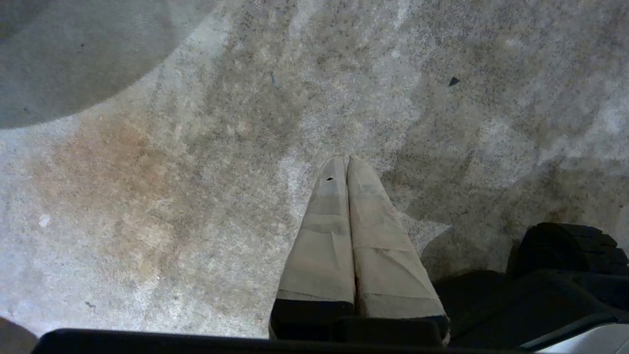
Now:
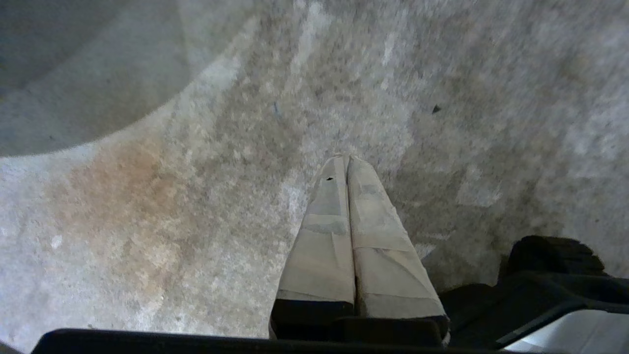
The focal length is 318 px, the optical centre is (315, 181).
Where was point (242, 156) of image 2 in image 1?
[236, 132]
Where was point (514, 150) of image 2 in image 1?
[538, 128]
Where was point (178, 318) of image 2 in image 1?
[175, 297]
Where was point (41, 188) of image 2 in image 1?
[21, 164]
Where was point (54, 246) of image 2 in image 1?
[42, 224]
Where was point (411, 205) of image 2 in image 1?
[419, 187]
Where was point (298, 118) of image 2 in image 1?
[298, 90]
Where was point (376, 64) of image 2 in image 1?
[388, 27]
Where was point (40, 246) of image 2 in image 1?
[27, 224]
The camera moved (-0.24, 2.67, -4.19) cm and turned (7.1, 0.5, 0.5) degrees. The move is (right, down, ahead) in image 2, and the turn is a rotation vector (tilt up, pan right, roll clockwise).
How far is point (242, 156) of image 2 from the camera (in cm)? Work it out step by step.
Match in image 1: (236, 132)
Lens distortion: small
Corrected for the turn = (236, 132) rotated by (-7.1, -0.5, -0.5) degrees = (234, 172)
Shift in y = 172 - 156 = 16 px
Pixels from centre = 172 - 181 = -9 px
Depth = (focal length * move down - pixels from centre * move ahead) / shift = (318 * 2.67 - (-9) * (-4.19)) / 16 = (849.06 - 37.71) / 16 = 811.35 / 16 = 50.7 cm
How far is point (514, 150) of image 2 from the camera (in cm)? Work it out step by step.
Match in image 1: (538, 128)
Lens distortion: small
Corrected for the turn = (538, 128) rotated by (-7.1, -0.5, -0.5) degrees = (531, 166)
Shift in x = 531 - 514 = 17 px
Pixels from centre = 531 - 315 = 216 px
Depth = (focal length * move right - pixels from centre * move ahead) / shift = (318 * (-0.24) - 216 * (-4.19)) / 17 = (-76.32 - (-905.04)) / 17 = 828.72 / 17 = 48.7 cm
